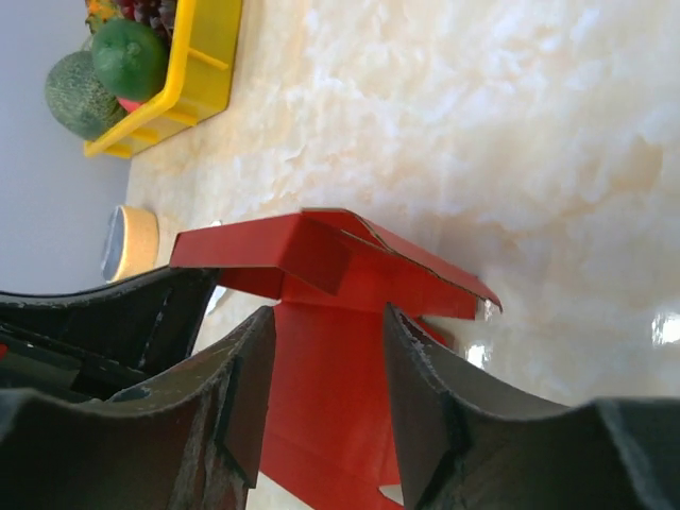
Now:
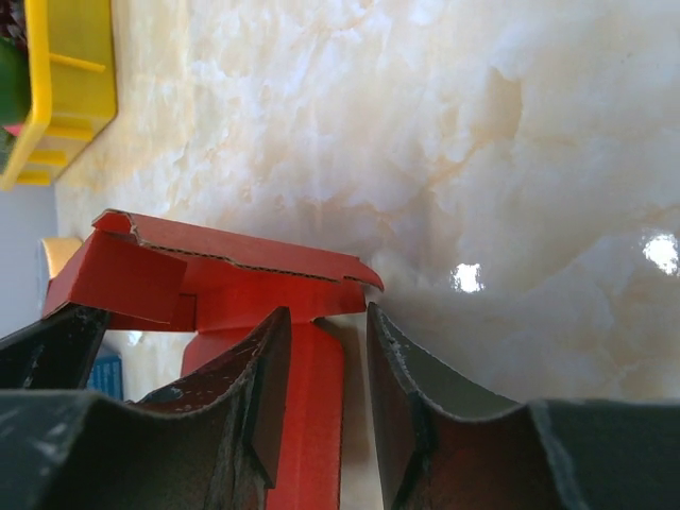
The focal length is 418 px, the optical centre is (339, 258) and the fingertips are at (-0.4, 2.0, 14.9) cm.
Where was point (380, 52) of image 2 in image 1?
[532, 105]
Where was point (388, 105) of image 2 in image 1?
[531, 148]
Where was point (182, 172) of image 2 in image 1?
[294, 169]
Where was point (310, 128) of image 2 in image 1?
[448, 153]
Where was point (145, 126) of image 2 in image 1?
[258, 124]
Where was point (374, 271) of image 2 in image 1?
[491, 289]
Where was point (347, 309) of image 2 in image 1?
[458, 314]
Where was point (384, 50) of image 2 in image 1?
[535, 103]
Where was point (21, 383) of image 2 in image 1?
[155, 316]
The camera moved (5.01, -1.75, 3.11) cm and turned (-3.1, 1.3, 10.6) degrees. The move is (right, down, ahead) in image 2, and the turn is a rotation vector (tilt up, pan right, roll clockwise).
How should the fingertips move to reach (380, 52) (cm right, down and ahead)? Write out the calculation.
In image 1: (532, 105)
Lens distortion: small
With the camera's turn undone = (532, 105) rotated by (3.1, -1.3, -10.6) degrees = (491, 48)
Shift in x = 491 - 380 = 111 px
Pixels from centre = 491 - 339 = 152 px
Depth = (focal length · move right - pixels from centre · move ahead) / shift = (418 · 5.01 - 152 · 3.11) / 111 = (2094.18 - 472.72) / 111 = 1621.46 / 111 = 14.6 cm
Right of the camera = (x - centre x) · depth / focal length = (380 - 339) · 14.6 / 418 = 1.4 cm
Down from the camera = (y - centre y) · depth / focal length = (52 - 258) · 14.6 / 418 = -7.2 cm
From the fingertips = (right, down, depth) - fingertips = (1.4, -7.2, 14.6) - (-0.4, 2.0, 14.9) = (1.8, -9.2, -0.3) cm
Between the fingers? no
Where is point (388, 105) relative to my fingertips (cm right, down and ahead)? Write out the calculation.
In image 1: (531, 148)
Lens distortion: small
With the camera's turn undone = (531, 148) rotated by (3.1, -1.3, -10.6) degrees = (497, 92)
Shift in x = 497 - 388 = 109 px
Pixels from centre = 497 - 339 = 158 px
Depth = (focal length · move right - pixels from centre · move ahead) / shift = (418 · 5.01 - 158 · 3.11) / 109 = (2094.18 - 491.38) / 109 = 1602.8 / 109 = 14.7 cm
Right of the camera = (x - centre x) · depth / focal length = (388 - 339) · 14.7 / 418 = 1.7 cm
Down from the camera = (y - centre y) · depth / focal length = (105 - 258) · 14.7 / 418 = -5.4 cm
From the fingertips = (right, down, depth) - fingertips = (1.7, -5.4, 14.7) - (-0.4, 2.0, 14.9) = (2.1, -7.4, -0.2) cm
Between the fingers? no
